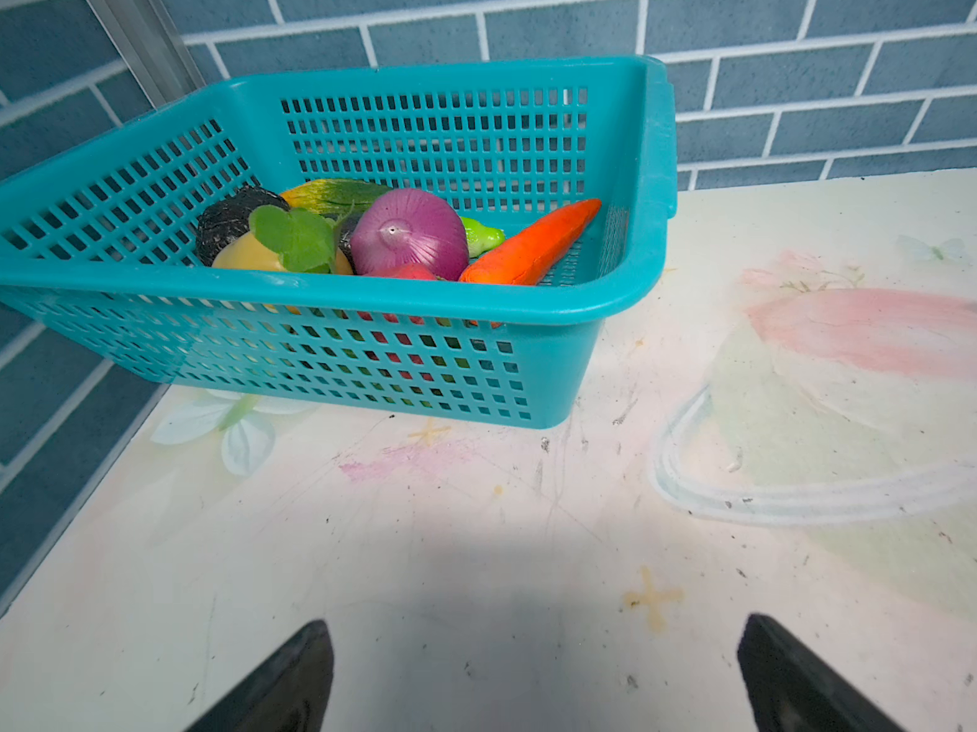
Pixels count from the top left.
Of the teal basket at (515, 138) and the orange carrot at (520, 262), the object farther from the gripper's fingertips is the teal basket.
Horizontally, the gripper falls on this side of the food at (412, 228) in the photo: right
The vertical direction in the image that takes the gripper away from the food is down.
